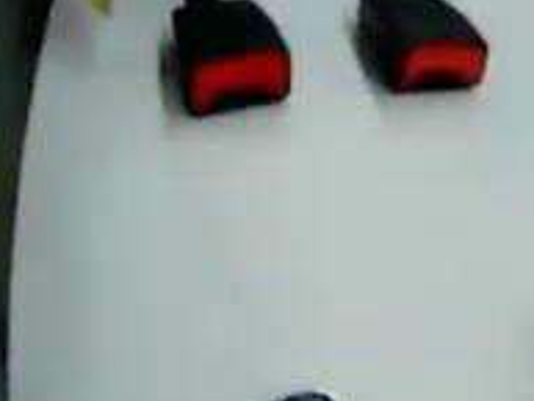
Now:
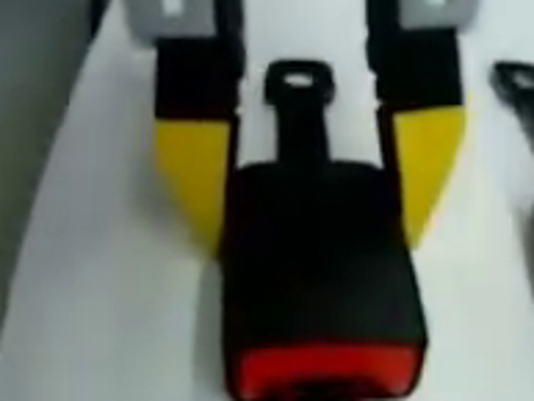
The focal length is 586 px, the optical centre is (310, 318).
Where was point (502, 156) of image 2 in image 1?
out of view
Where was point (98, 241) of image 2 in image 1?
[85, 66]
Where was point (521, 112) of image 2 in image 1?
out of view
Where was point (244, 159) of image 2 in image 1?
[173, 16]
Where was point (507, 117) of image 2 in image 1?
out of view
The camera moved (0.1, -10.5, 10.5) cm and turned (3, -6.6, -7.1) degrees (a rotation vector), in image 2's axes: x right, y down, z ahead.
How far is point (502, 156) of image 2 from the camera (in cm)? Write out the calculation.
Same point in image 1: out of view, so can't triangulate
Depth by eye ~ 21.1 cm
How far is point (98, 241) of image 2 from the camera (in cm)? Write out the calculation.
Same point in image 1: (85, 66)
Lens distortion: too large to triangulate
Depth by eye ~ 18.5 cm
